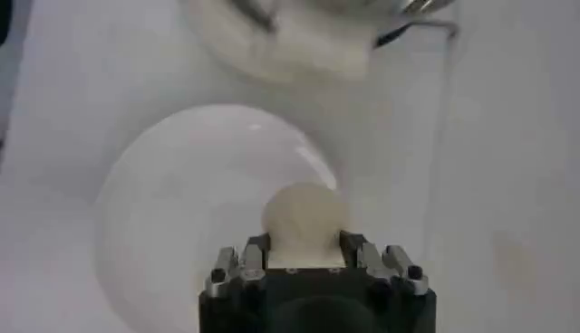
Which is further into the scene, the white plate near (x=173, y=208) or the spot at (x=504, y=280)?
the spot at (x=504, y=280)

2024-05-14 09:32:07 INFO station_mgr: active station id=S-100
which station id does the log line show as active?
The active station id is S-100.

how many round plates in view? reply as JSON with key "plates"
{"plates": 1}

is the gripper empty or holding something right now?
It's holding a pale, rounded object between its jaws.

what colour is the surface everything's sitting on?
It's a white or pale grey surface.

